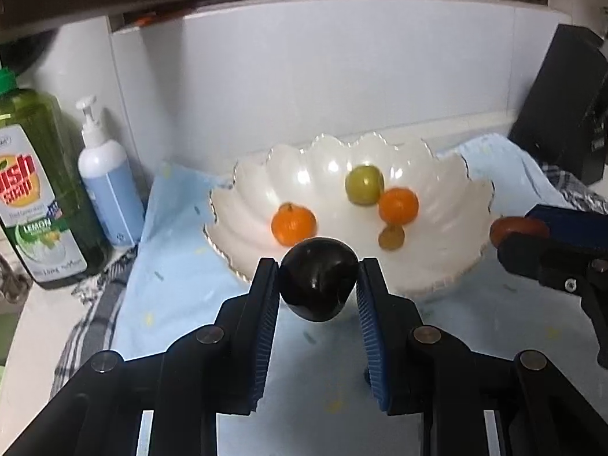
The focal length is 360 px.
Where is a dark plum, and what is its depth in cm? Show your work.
Pixel: (318, 278)
Endpoints: (296, 314), (336, 239)
Size in pixels = sqrt((336 - 296)^2 + (314 - 239)^2) = 85 px
Physical size: about 2.9 cm
Depth = focal length * physical size / size in pixels = 360 * 2.9 / 85 = 12.3 cm
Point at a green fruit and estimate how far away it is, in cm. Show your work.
Pixel: (364, 184)
Endpoints: (364, 164), (364, 206)
Size in pixels = 206 - 164 = 42 px
Physical size: about 5.0 cm
Depth = focal length * physical size / size in pixels = 360 * 5.0 / 42 = 42.9 cm
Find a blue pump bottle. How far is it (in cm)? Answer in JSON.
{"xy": [110, 183], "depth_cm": 34.0}
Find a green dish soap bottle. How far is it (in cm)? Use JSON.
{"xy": [27, 189], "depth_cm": 26.9}
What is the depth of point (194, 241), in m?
0.396
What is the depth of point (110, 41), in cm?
33.8
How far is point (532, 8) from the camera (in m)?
0.494
